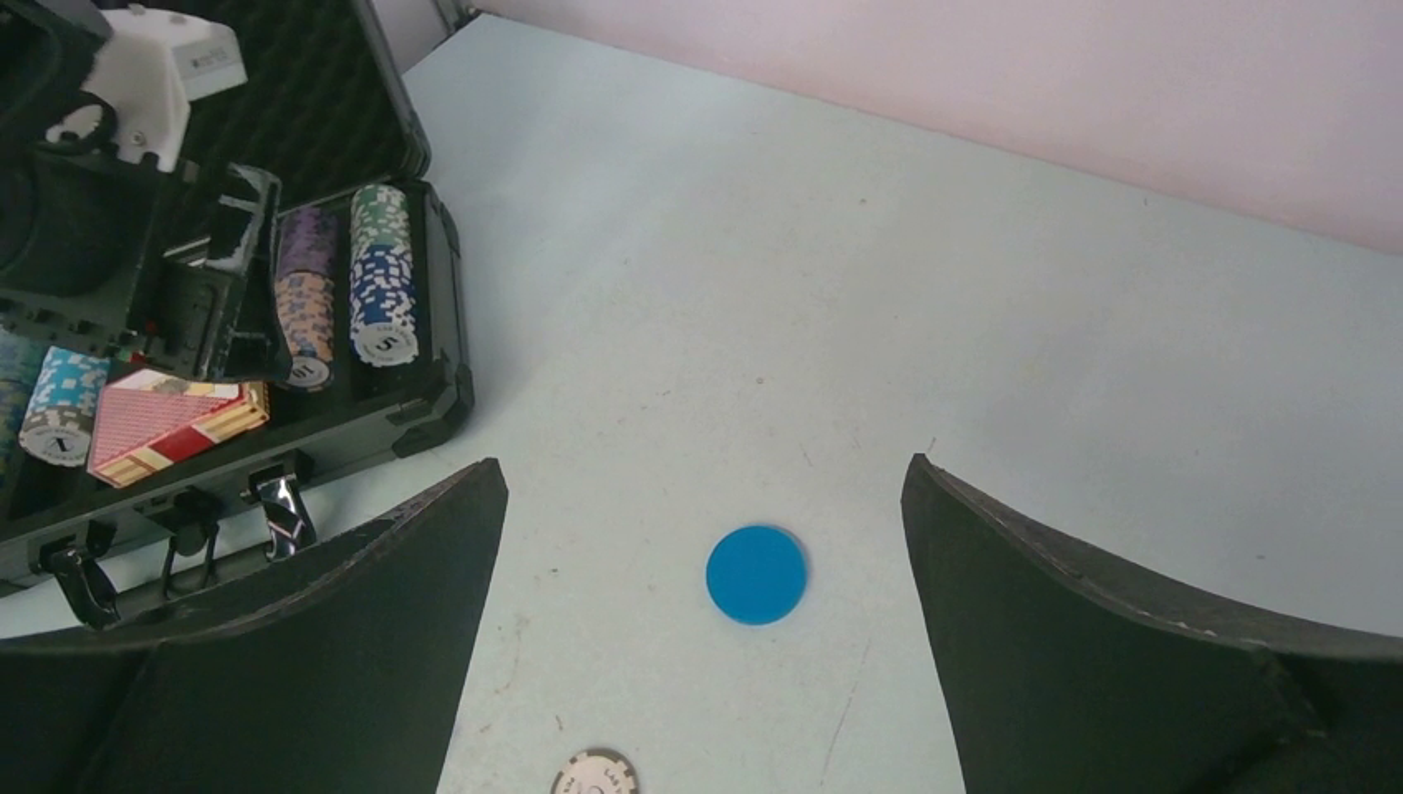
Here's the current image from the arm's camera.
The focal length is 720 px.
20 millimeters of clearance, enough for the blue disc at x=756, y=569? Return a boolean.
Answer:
False
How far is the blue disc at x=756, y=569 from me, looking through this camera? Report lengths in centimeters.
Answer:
35.9 centimeters.
